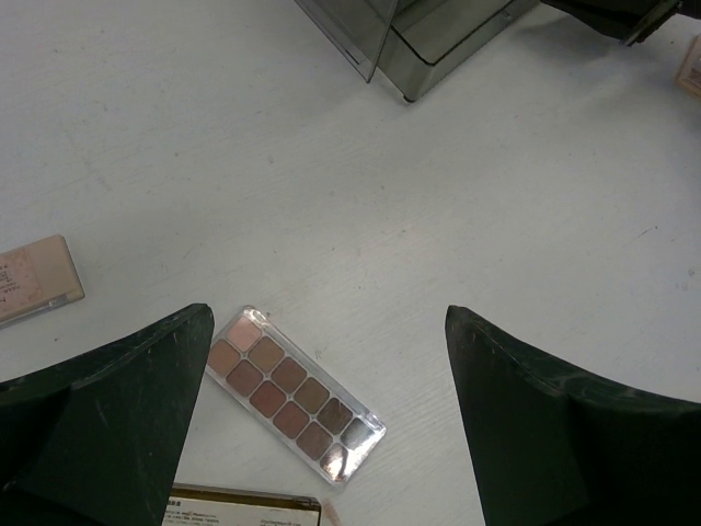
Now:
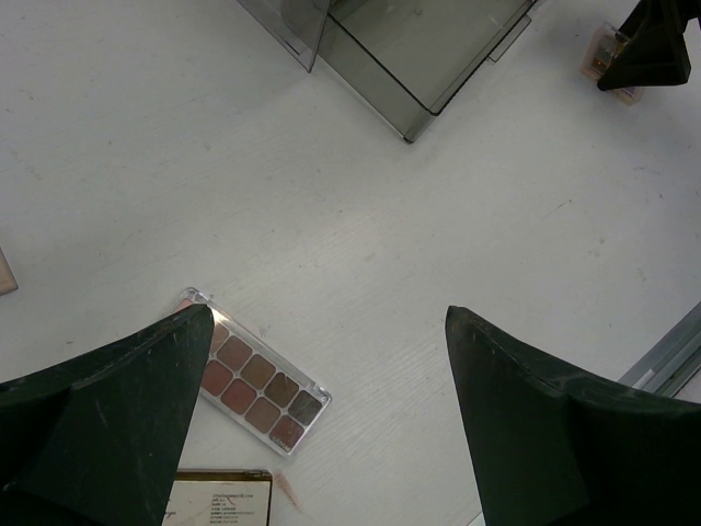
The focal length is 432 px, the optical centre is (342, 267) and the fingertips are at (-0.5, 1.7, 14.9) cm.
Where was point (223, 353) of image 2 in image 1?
[278, 374]
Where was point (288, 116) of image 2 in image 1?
[349, 129]
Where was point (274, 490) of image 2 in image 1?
[322, 520]
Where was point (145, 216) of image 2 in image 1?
[207, 229]
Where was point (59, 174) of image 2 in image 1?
[127, 185]
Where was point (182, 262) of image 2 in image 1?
[241, 278]
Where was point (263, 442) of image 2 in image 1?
[313, 469]
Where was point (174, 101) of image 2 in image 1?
[240, 113]
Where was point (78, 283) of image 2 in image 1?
[140, 294]
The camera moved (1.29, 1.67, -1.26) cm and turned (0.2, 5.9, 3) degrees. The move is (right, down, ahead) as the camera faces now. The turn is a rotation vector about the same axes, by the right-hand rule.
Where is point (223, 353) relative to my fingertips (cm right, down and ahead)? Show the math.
Same point in image 1: (278, 374)
Lens distortion: small
With the camera's turn undone = (278, 374) rotated by (-0.2, -5.9, -3) degrees = (238, 382)
Shift in y = 382 - 353 = 29 px
Pixels from centre = 382 - 267 = 115 px
Depth = (focal length * move down - pixels from centre * move ahead) / shift = (432 * 1.67 - 115 * (-1.26)) / 29 = (721.44 - (-144.9)) / 29 = 866.34 / 29 = 29.9 cm
Right of the camera = (x - centre x) * depth / focal length = (223 - 342) * 29.9 / 432 = -8.2 cm
Down from the camera = (y - centre y) * depth / focal length = (353 - 267) * 29.9 / 432 = 6.0 cm
From the fingertips = (right, down, depth) - fingertips = (-8.2, 6.0, 29.9) - (-0.5, 1.7, 14.9) = (-7.7, 4.3, 15.0) cm
Between the fingers? no
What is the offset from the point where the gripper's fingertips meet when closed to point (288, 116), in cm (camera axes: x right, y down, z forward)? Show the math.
Same point in image 1: (349, 129)
Lens distortion: small
With the camera's turn undone = (349, 129) rotated by (-0.2, -5.9, -3) degrees = (297, 131)
Shift in y = 131 - 116 = 15 px
Pixels from centre = 131 - 267 = -136 px
Depth = (focal length * move down - pixels from centre * move ahead) / shift = (432 * 1.67 - (-136) * (-1.26)) / 15 = (721.44 - 171.36) / 15 = 550.08 / 15 = 36.7 cm
Right of the camera = (x - centre x) * depth / focal length = (288 - 342) * 36.7 / 432 = -4.6 cm
Down from the camera = (y - centre y) * depth / focal length = (116 - 267) * 36.7 / 432 = -12.8 cm
From the fingertips = (right, down, depth) - fingertips = (-4.6, -12.8, 36.7) - (-0.5, 1.7, 14.9) = (-4.1, -14.5, 21.8) cm
Between the fingers? no
